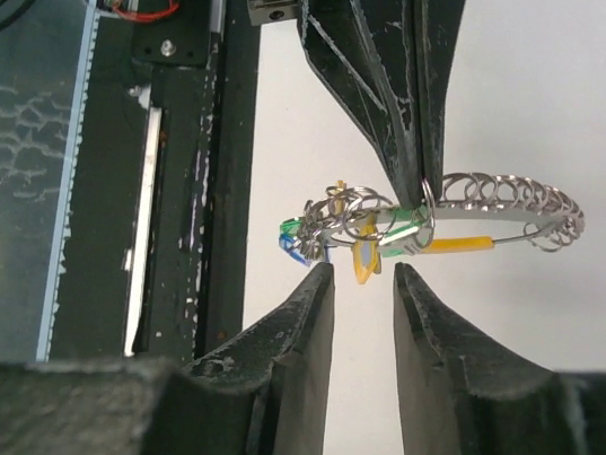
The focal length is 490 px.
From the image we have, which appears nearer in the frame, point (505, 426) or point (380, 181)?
point (505, 426)

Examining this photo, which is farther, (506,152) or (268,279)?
(506,152)

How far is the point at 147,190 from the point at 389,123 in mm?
353

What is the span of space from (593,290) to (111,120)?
1.676 ft

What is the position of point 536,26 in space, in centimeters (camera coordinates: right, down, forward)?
(27.2, -23.5, 52.9)

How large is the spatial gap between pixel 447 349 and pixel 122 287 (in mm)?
419

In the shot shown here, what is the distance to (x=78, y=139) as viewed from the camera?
480mm

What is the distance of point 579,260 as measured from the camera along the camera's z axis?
477 millimetres

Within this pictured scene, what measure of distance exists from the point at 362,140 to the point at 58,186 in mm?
288

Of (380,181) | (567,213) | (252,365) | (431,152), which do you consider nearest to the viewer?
(252,365)

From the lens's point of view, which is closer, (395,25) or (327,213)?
(395,25)

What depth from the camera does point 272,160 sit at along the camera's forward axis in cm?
48.8

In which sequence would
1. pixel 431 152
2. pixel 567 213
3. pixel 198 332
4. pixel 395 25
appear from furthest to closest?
pixel 198 332 > pixel 567 213 > pixel 431 152 > pixel 395 25

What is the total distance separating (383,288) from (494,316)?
116 millimetres

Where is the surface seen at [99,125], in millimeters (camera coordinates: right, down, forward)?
(-189, -96, 483)

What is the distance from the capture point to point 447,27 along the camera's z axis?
14.7cm

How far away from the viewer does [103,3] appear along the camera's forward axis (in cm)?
50.8

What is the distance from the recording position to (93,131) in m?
0.482

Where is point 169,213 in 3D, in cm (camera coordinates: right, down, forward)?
(-12.1, -1.3, 47.1)

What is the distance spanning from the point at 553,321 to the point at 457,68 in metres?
0.288

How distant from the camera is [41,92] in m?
0.488

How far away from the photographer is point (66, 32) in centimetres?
50.1

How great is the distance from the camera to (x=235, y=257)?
47.2 centimetres
